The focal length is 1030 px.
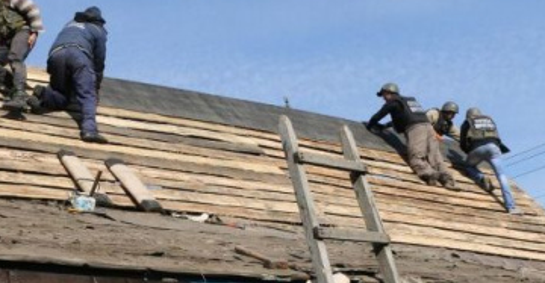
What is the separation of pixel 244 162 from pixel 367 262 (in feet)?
11.7

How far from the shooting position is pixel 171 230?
8.18 metres

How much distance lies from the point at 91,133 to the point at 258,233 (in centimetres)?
223

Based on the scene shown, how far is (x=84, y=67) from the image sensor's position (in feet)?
34.8

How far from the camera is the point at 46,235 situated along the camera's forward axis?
22.4ft

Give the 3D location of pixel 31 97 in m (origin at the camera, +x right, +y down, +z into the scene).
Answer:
(-2.48, -0.45, 10.42)

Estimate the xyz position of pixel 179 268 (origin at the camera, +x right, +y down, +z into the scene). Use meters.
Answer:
(-0.61, 0.84, 6.72)

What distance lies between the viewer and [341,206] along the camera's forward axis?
37.1ft

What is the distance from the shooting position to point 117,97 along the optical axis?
12.2 m

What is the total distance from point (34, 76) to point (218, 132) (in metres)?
2.30

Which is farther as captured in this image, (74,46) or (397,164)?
(397,164)

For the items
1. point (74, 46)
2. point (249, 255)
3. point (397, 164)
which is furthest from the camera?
point (397, 164)

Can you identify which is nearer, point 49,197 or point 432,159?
point 49,197

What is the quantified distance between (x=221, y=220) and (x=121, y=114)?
9.05 ft

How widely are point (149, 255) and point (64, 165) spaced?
108 inches

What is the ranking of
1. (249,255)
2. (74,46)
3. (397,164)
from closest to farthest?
(249,255), (74,46), (397,164)

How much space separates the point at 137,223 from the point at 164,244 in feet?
2.92

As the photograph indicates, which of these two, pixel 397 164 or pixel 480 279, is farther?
pixel 397 164

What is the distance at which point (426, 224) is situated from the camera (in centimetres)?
1196

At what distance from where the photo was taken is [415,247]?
1090 centimetres

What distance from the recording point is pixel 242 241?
8384 mm

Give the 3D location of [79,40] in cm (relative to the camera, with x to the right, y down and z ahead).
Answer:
(-204, -107, 1077)

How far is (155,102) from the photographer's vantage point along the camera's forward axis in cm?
1264
